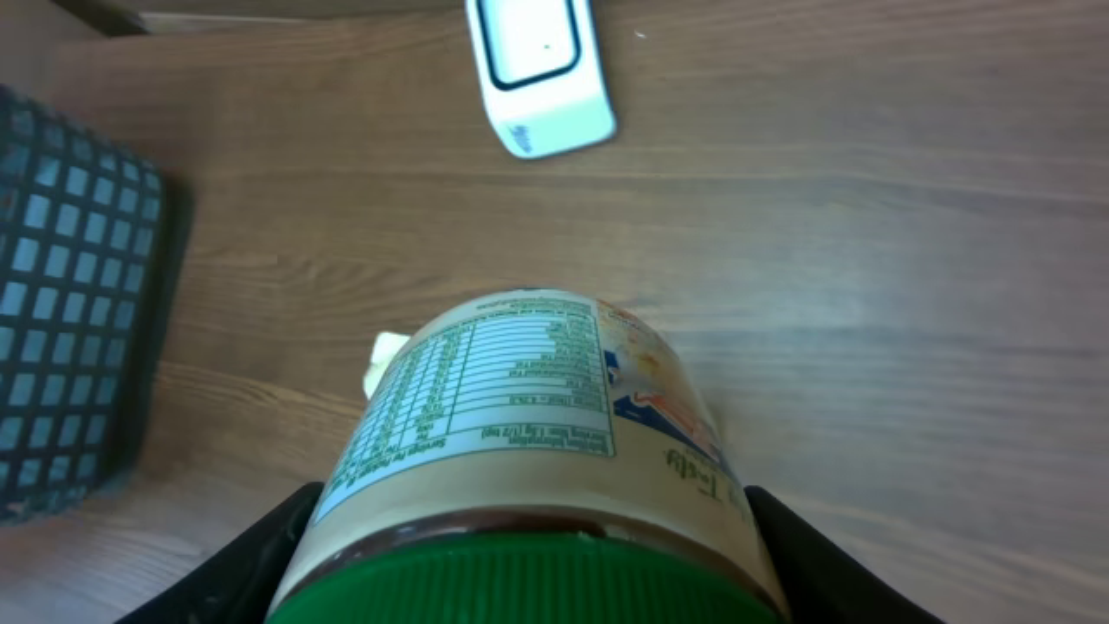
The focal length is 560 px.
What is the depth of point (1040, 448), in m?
0.328
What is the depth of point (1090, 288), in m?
0.333
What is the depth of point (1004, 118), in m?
0.363
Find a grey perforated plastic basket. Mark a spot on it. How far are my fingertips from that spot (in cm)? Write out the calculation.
Where the fingertips would meet: at (548, 516), depth ≈ 9.5 cm
Grey perforated plastic basket: at (94, 219), depth ≈ 50.2 cm
Ahead = object depth − fingertip depth = 50.2 − 9.5 = 40.7 cm
Right of the fingertips ≈ -41.1 cm
Down from the fingertips ≈ -11.7 cm
Total distance = √(ahead² + right² + down²) = √(40.7² + (-41.1)² + (-11.7)²) = 59.0 cm
